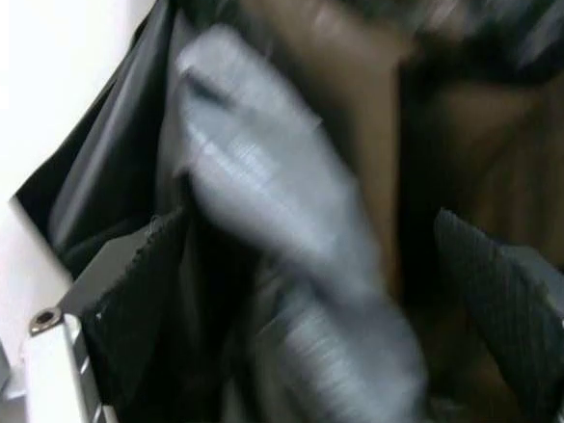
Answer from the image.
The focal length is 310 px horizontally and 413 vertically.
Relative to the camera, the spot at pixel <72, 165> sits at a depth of 21 centimeters.
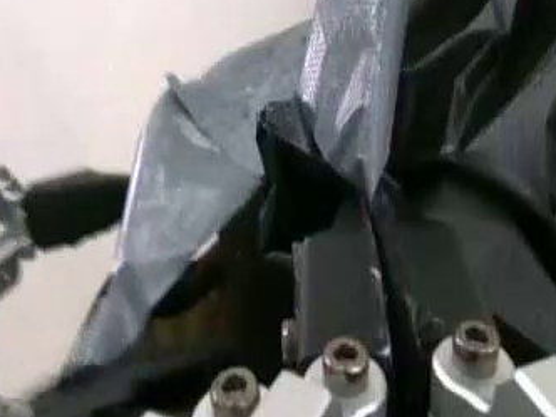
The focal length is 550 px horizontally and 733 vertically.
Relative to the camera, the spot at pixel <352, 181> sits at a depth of 13 centimeters.
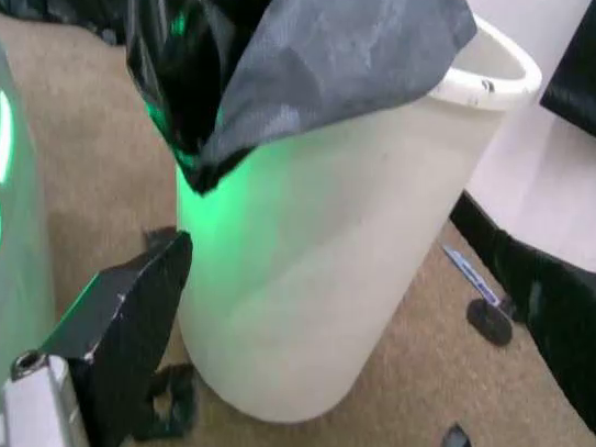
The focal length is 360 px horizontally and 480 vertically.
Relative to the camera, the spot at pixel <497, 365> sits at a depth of 46 centimeters.
